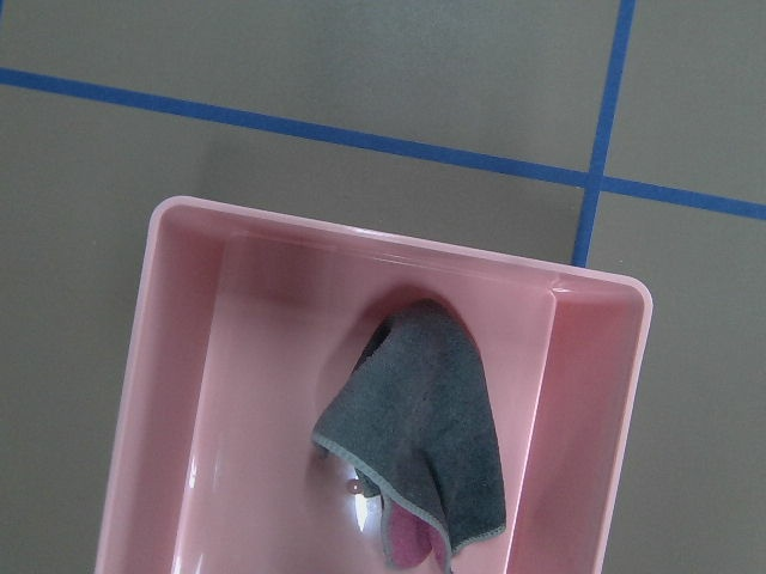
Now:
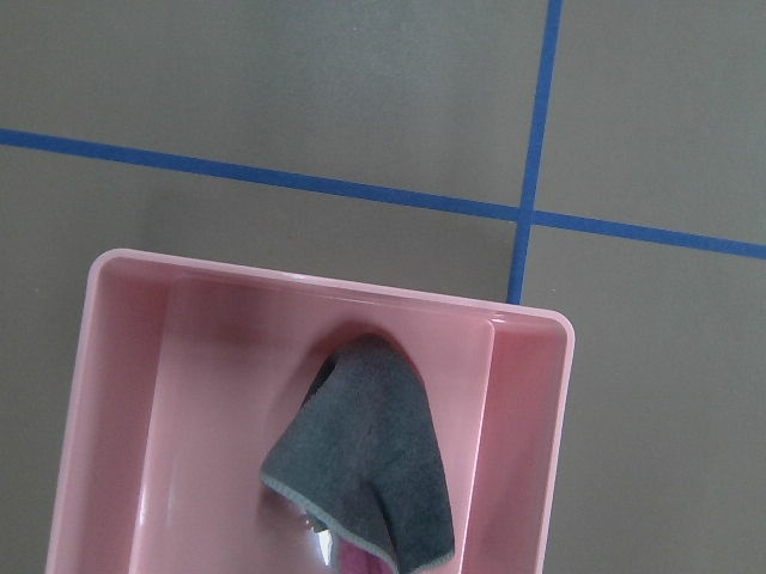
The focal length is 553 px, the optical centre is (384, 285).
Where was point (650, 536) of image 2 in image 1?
[712, 524]
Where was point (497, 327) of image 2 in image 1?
[559, 297]
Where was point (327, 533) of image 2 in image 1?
[376, 500]
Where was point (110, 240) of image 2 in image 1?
[166, 195]
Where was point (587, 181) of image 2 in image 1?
[662, 145]
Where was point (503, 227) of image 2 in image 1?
[569, 193]
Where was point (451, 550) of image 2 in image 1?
[502, 524]
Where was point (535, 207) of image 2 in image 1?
[605, 173]
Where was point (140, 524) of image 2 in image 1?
[190, 480]
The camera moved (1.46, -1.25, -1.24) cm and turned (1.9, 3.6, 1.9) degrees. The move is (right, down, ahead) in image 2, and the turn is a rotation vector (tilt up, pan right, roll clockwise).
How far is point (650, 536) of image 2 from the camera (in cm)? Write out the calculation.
In image 1: (712, 524)
Lens distortion: small
With the camera's turn undone = (712, 524) rotated by (-1.9, -3.6, -1.9) degrees = (679, 527)
Disparity in x = 679 - 650 = 29 px
Pixels from centre = 679 - 384 = 295 px
Depth = (focal length * move right - pixels from centre * move ahead) / disparity = (553 * 1.46 - 295 * (-1.24)) / 29 = (807.38 - (-365.8)) / 29 = 1173.18 / 29 = 40.5 cm
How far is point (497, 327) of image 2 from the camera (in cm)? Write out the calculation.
In image 1: (559, 297)
Lens distortion: small
With the camera's turn undone = (559, 297) rotated by (-1.9, -3.6, -1.9) degrees = (522, 310)
Disparity in x = 522 - 497 = 25 px
Pixels from centre = 522 - 384 = 138 px
Depth = (focal length * move right - pixels from centre * move ahead) / disparity = (553 * 1.46 - 138 * (-1.24)) / 25 = (807.38 - (-171.12)) / 25 = 978.5 / 25 = 39.1 cm
